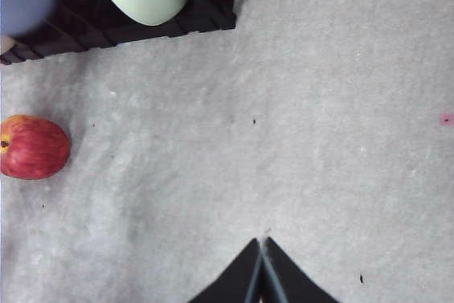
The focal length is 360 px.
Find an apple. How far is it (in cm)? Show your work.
Pixel: (34, 152)
Opposite edges: (34, 116), (34, 178)
Span in the image = 178 - 116 = 62 px
Physical span ≈ 7.0 cm
Distance from the camera = focal length × physical span / span in the image = 360 × 7.0 / 62 = 40.6 cm
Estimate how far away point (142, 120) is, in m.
0.40
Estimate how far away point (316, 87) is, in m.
0.32
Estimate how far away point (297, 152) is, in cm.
31.6
